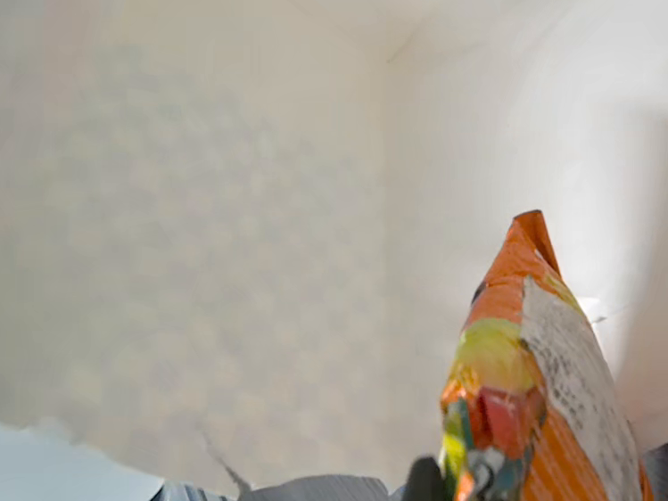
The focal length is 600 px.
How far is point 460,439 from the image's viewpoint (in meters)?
0.09

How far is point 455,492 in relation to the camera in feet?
0.28

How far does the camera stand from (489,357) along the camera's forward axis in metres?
0.10

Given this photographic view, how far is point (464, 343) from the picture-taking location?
4.37 inches
